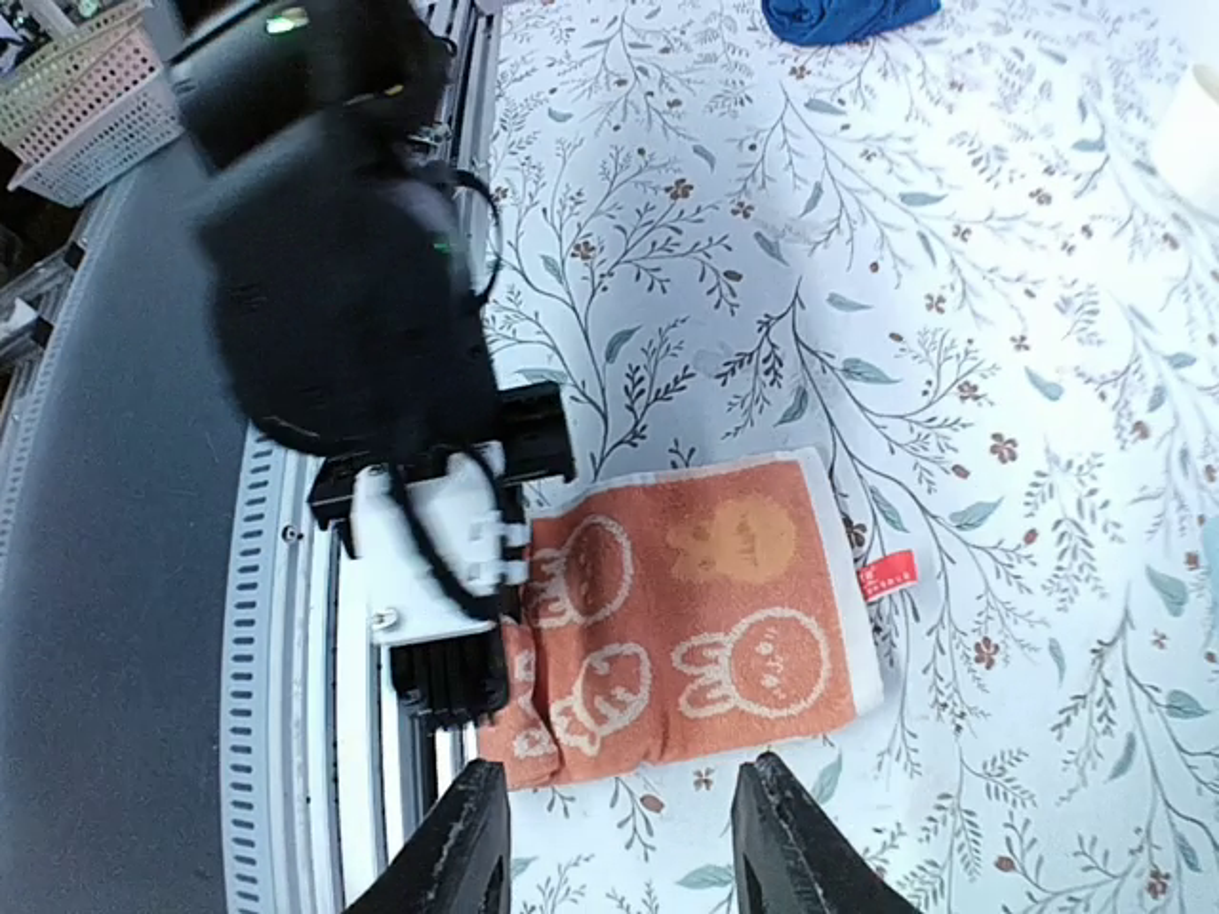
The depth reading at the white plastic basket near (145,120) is 0.583 metres.
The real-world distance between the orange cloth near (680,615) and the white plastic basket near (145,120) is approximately 0.830 metres.
